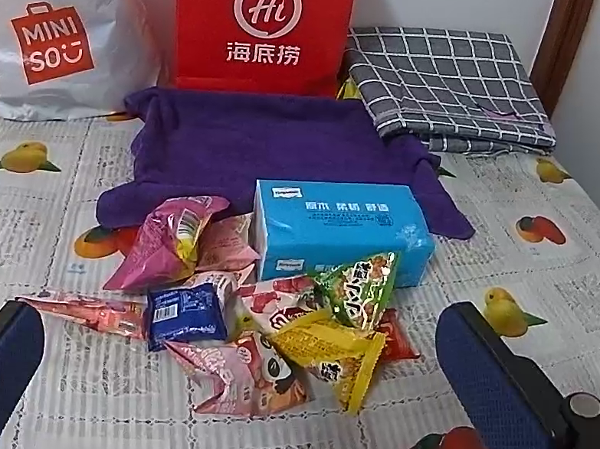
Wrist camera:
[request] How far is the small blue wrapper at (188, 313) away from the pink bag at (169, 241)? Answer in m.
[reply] 0.062 m.
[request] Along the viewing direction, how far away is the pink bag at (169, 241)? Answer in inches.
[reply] 14.7 in.
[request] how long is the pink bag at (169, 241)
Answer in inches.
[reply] 3.8 in.
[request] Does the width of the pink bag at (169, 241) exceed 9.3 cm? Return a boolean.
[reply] False
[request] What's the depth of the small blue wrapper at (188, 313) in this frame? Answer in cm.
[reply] 34.7 cm.
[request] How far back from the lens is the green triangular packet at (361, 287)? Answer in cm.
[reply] 34.8 cm.
